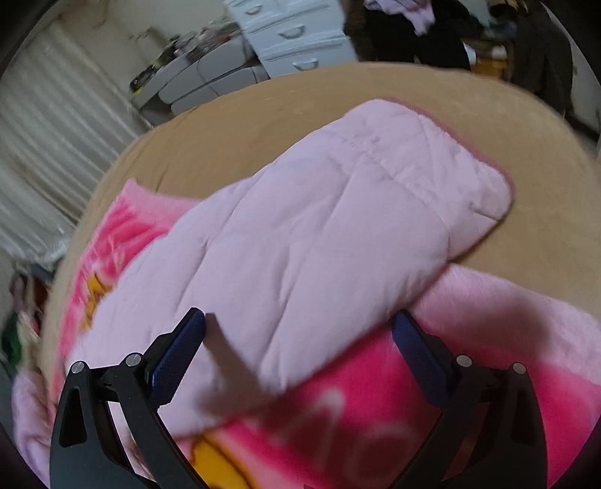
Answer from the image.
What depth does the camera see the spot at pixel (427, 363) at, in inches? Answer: 2.7 inches
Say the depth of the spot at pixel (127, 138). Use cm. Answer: 180.2 centimetres
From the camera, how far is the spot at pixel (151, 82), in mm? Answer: 1309 millimetres
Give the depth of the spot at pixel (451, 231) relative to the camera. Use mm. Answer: 98 millimetres
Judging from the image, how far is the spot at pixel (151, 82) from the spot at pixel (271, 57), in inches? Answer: 51.3 inches
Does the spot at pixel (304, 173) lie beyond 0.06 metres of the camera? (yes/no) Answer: yes
